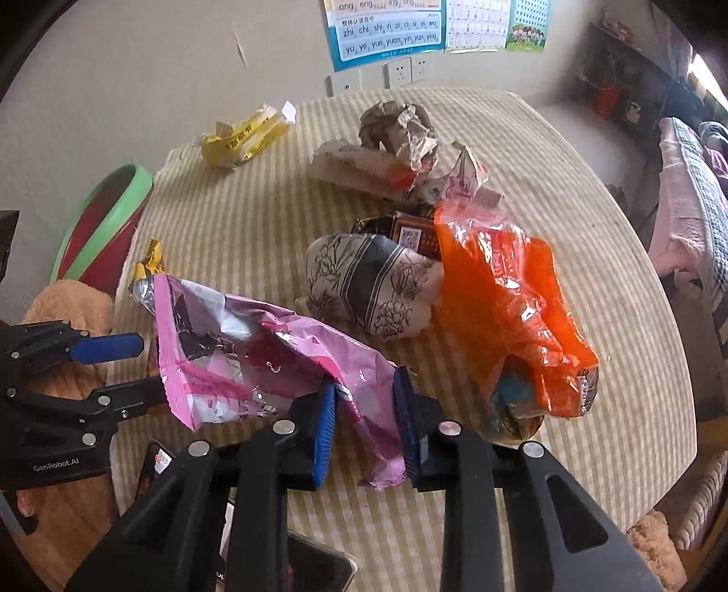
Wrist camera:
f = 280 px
In this image, the depth of the spot at pixel column 314, row 498 is roughly 5.2 inches.
Out of the spot at pixel column 199, row 110 and the spot at pixel column 275, row 103, the one further from the camera is the spot at pixel column 275, row 103.
When the spot at pixel column 351, row 348 and the spot at pixel column 566, row 251 are compared by distance to the camera, the closer is the spot at pixel column 351, row 348.
